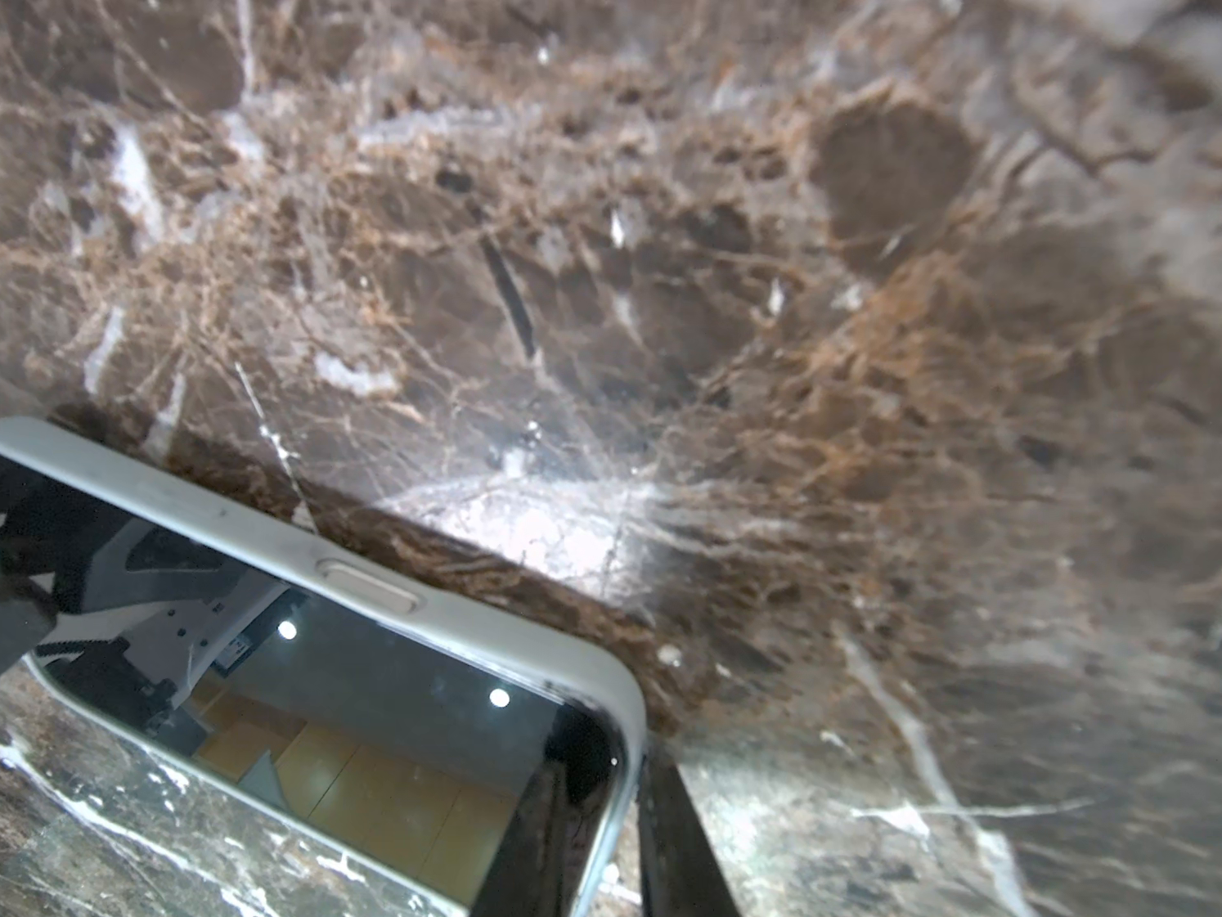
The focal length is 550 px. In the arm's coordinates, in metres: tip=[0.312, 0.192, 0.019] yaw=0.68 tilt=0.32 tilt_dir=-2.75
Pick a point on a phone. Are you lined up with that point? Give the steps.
Phone: pixel (361, 698)
Where the gripper would land: (598, 785)
Error right in the image ~ -0.050 m
Error up in the image ~ 0.002 m
Image right, in the arm's axes = (cos(yaw), sin(yaw)) = (cos(0.68), sin(0.68)) = (0.778, 0.629)
Image up, in the arm's axes = (-sin(yaw), cos(yaw)) = (-0.629, 0.778)
Move = error right * image right + error up * image up = -0.050 * (0.778, 0.629) + 0.002 * (-0.629, 0.778) = (-0.040, -0.030) m
Target = tip + move = (0.312, 0.192) + (-0.040, -0.030) = (0.272, 0.162) m
Distance to move = sqrt((-0.040)**2 + (-0.030)**2) = 0.050 m
Lined up (within 0.02 m)? 0.050 >= 0.02, so no
